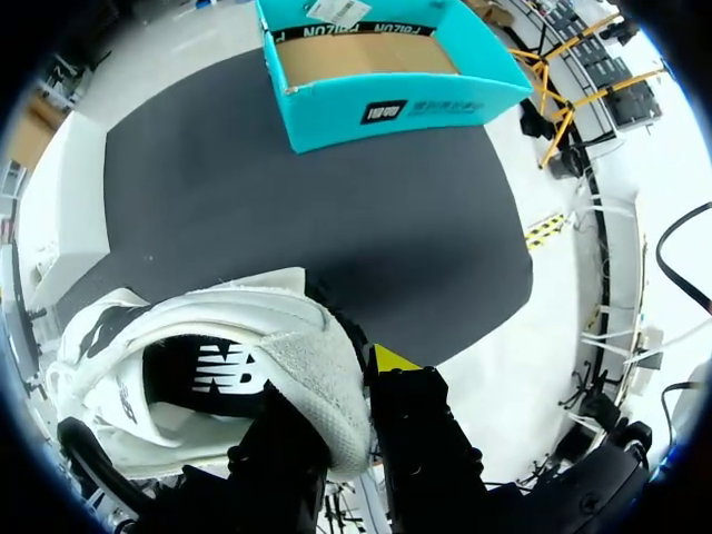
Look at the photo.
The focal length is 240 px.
Is the separation between pixel <236, 152> and the camera under 27 inches?
Answer:
yep
Which is closer: pixel <514, 186>, pixel <355, 140>?
Answer:
pixel <355, 140>
Quick one: depth of pixel <348, 112> in inches?
Answer:
about 9.8 inches
What's the camera's distance to pixel <429, 358> in inches?
Answer:
about 14.7 inches
What is the depth value of pixel <230, 164> in inches?
Answer:
about 12.0 inches
